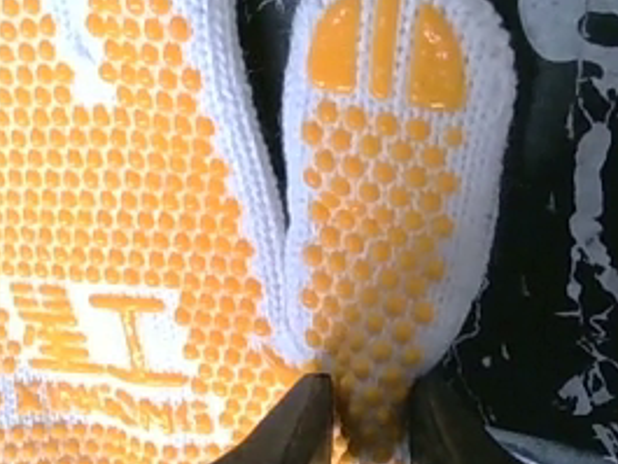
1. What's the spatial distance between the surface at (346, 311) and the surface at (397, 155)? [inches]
Somewhere around 1.1in.
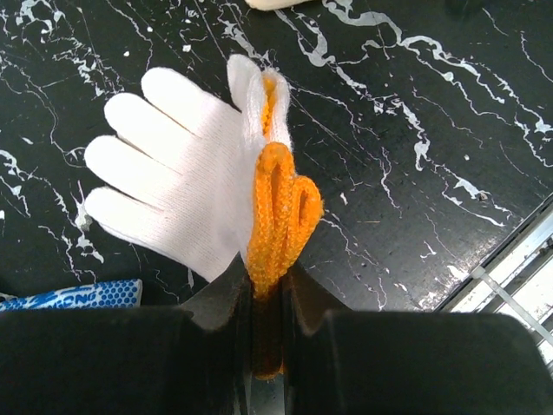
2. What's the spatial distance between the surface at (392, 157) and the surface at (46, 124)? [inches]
Somewhere around 10.3in.
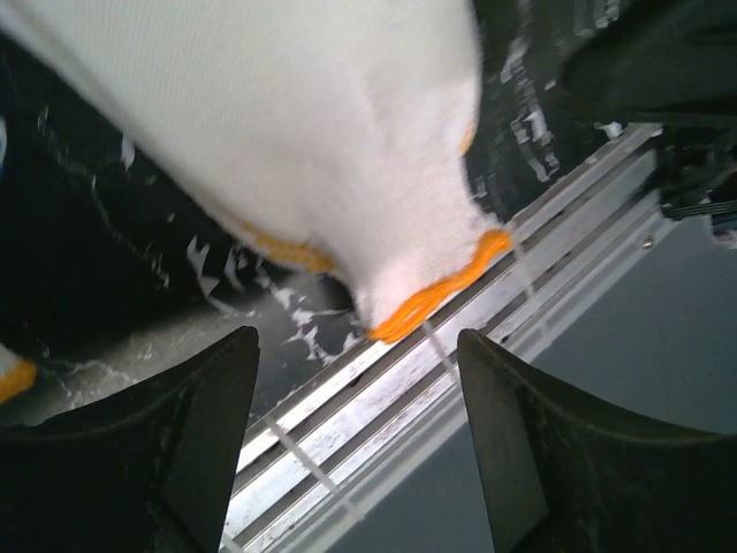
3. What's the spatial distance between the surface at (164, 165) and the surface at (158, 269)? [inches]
Somewhere around 1.5in.
